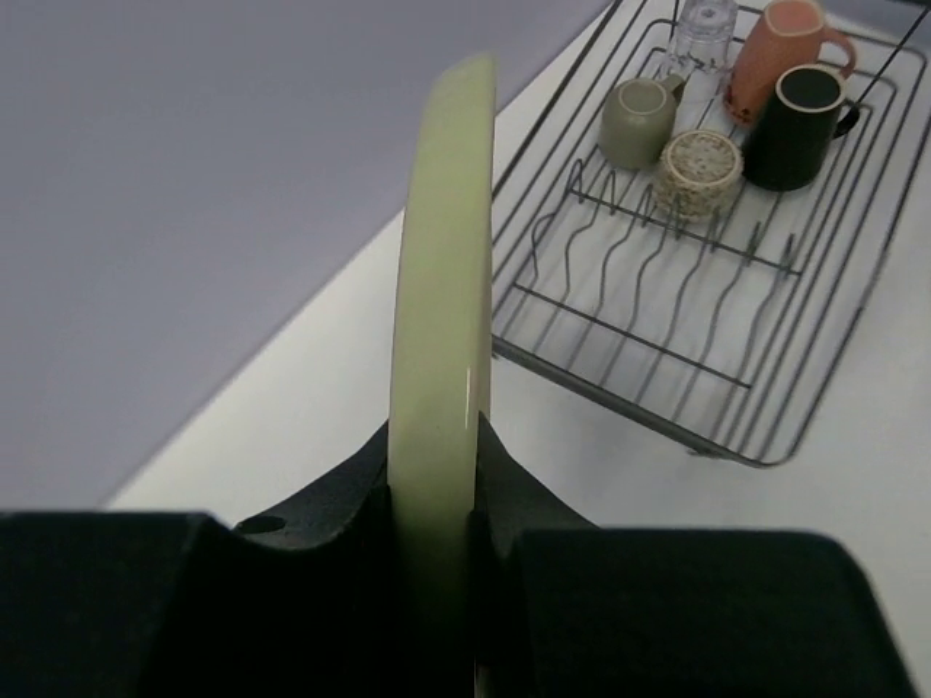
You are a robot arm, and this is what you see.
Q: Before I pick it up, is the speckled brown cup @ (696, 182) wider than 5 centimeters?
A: yes
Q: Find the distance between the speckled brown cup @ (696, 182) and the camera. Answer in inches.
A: roughly 18.1 inches
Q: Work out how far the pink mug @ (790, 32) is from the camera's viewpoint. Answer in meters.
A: roughly 0.443 meters
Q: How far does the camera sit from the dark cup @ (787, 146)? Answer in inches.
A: roughly 17.7 inches
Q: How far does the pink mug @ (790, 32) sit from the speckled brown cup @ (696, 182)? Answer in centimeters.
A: roughly 13.4 centimeters
